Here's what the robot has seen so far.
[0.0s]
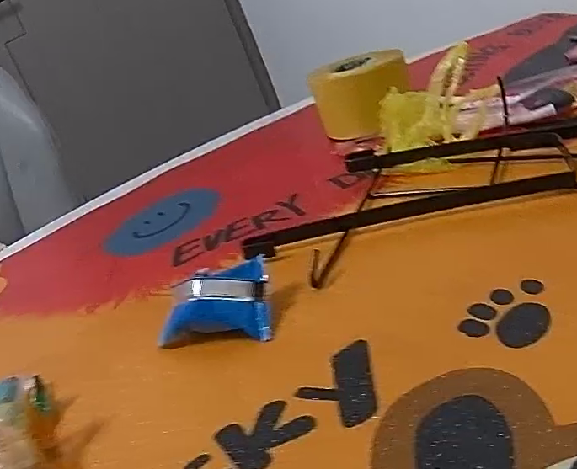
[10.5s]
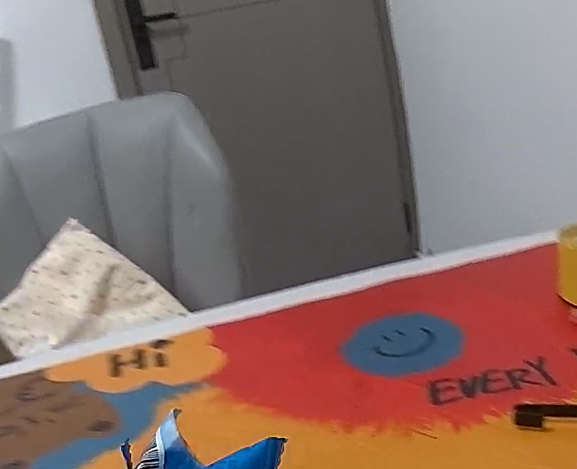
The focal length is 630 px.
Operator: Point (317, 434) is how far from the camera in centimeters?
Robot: roughly 38.8 cm
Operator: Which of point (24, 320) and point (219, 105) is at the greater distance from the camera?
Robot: point (219, 105)
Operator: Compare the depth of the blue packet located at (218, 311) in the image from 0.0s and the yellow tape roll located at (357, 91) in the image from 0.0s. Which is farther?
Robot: the yellow tape roll
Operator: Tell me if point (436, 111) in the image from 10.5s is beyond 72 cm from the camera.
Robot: yes
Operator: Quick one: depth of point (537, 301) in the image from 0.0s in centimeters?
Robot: roughly 26.0 cm
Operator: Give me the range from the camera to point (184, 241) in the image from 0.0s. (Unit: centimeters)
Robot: roughly 42.6 cm
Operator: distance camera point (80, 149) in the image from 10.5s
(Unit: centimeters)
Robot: roughly 107.5 cm
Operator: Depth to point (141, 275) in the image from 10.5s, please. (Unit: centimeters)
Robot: roughly 103.3 cm
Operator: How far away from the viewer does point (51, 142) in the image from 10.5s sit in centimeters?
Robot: roughly 106.9 cm
